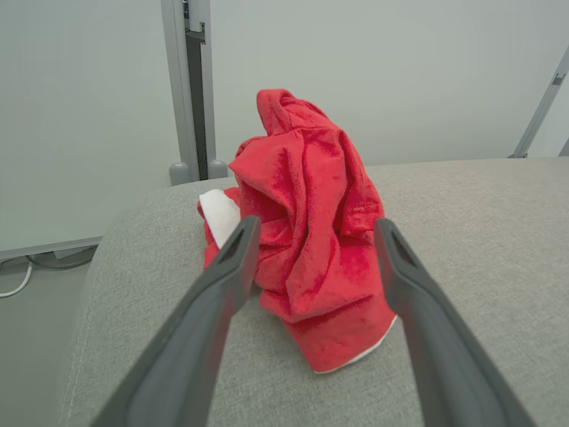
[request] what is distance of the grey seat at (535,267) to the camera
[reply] 23.2 centimetres
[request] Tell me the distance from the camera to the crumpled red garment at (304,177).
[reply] 16.2 centimetres
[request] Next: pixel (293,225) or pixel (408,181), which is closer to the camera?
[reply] Pixel (293,225)
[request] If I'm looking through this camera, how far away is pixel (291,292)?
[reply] 14.4 centimetres
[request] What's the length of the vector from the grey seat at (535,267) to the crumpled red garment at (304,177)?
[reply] 23.5 centimetres
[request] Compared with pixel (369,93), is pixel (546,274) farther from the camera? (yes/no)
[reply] No
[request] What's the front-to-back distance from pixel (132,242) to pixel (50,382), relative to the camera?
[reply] 22.2 centimetres
